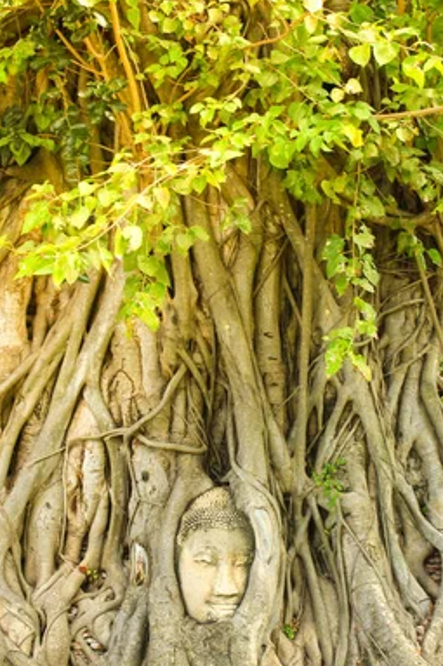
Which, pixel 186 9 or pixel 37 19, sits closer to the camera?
pixel 186 9

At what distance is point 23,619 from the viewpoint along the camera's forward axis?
5.03 metres

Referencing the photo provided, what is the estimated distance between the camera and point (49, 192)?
397 cm

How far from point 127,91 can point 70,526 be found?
7.49 feet

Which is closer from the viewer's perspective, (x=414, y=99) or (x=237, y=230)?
(x=414, y=99)

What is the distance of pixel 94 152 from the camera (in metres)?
5.64

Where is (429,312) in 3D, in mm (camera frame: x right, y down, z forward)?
(1162, -117, 5742)

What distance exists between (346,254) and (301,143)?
114cm

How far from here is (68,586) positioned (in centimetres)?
518

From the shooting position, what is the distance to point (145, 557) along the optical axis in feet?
16.6

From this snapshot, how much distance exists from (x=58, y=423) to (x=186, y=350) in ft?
2.52

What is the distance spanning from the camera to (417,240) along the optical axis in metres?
5.56

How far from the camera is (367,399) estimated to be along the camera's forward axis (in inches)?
210

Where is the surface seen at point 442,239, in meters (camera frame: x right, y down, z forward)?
(1.25, -0.53, 5.82)

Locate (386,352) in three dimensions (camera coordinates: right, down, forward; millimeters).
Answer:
(920, 105, 5752)

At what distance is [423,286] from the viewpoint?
5690 millimetres

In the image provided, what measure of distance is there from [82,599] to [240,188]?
7.37 feet

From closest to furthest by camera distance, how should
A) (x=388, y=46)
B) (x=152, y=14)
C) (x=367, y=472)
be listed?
(x=388, y=46), (x=152, y=14), (x=367, y=472)

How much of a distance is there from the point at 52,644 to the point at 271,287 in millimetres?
2094

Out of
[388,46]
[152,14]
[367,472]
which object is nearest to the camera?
[388,46]

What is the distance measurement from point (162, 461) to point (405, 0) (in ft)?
8.53

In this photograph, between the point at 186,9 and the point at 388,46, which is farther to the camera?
the point at 186,9

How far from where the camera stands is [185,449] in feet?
17.1
